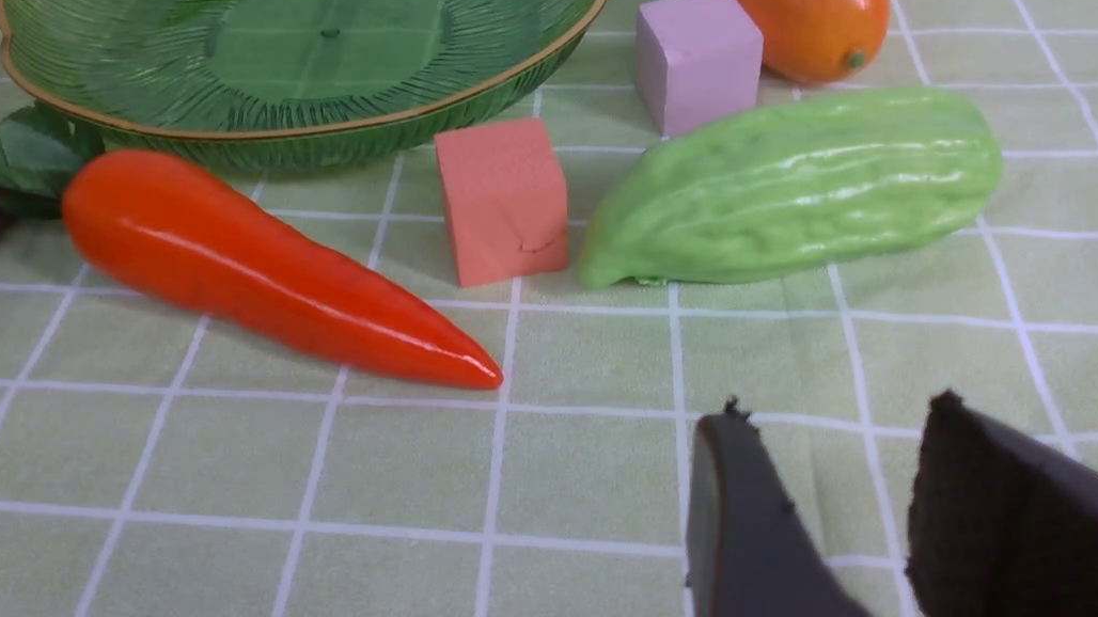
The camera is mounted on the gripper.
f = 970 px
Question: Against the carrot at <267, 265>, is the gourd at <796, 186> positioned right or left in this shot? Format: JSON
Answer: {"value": "right"}

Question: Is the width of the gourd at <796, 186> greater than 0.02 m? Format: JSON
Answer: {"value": true}

